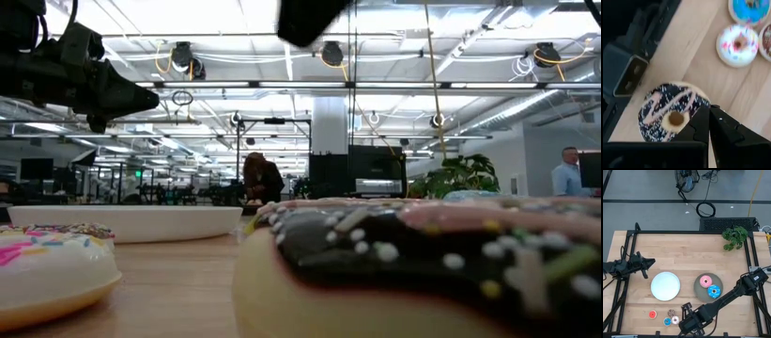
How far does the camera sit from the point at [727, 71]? About 7.0in
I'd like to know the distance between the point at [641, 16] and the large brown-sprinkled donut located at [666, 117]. About 4.0in
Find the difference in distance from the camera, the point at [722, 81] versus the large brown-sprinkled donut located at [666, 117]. About 1.0in
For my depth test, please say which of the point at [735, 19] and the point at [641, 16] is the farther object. The point at [735, 19]
